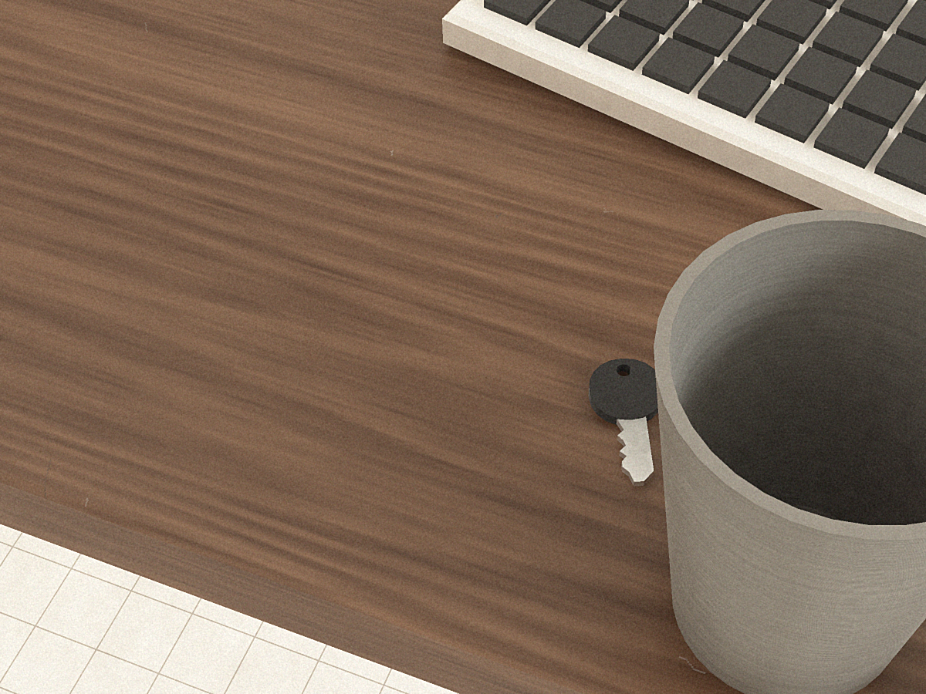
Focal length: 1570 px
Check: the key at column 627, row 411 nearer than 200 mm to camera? no
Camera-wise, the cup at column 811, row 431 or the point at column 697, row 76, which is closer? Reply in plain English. the cup at column 811, row 431
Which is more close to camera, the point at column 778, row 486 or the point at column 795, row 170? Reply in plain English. I'd say the point at column 778, row 486.
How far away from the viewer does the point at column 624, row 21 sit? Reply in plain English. Somewhere near 485 mm.
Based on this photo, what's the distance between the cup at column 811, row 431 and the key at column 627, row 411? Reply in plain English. It's about 56 mm.
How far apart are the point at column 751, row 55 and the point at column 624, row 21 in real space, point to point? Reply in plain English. Roughly 41 mm.
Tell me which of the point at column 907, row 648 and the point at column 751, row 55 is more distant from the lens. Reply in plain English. The point at column 751, row 55 is further away.
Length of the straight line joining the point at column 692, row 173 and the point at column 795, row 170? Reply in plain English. The distance is about 32 mm.
